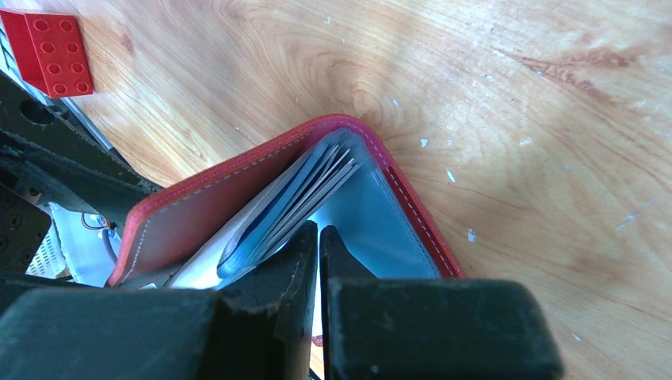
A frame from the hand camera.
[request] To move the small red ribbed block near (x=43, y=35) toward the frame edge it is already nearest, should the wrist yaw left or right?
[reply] right
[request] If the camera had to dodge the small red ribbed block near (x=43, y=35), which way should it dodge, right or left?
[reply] right
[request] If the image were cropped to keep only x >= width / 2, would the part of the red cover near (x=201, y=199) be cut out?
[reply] yes
